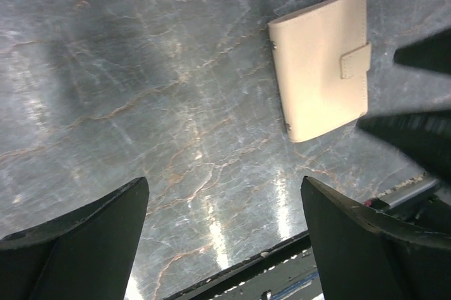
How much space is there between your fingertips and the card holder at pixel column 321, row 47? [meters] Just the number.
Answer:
0.135
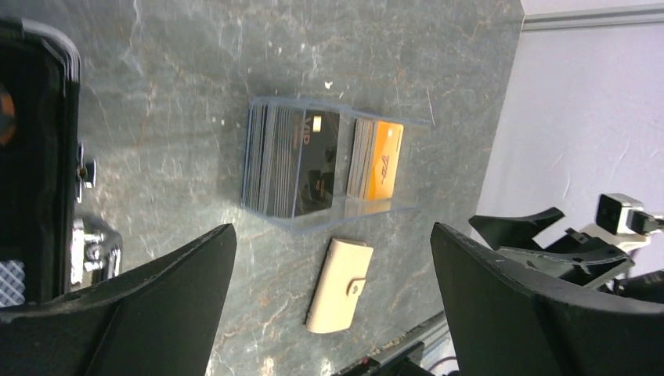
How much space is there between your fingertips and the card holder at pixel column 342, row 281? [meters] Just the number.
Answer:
0.255
